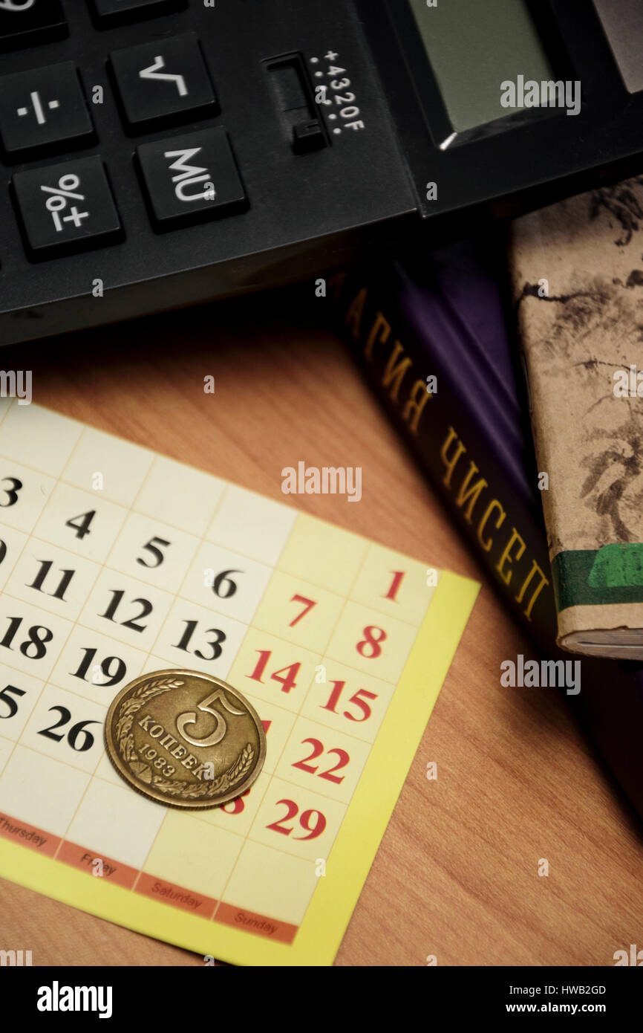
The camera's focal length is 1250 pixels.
the calculator slider switch @ (295, 103) camera distance (inches): 7.7
estimated depth of the brass coin @ (184, 739) (inches): 7.8
the spot at pixel (354, 36) camera range (inches): 7.8
depth at the calculator key @ (191, 177) (inches): 7.5
Euclidean distance the calculator slider switch @ (295, 103) to the brass coin @ (184, 739) (inches): 4.0
range to the spot at pixel (477, 152) (inches): 7.7
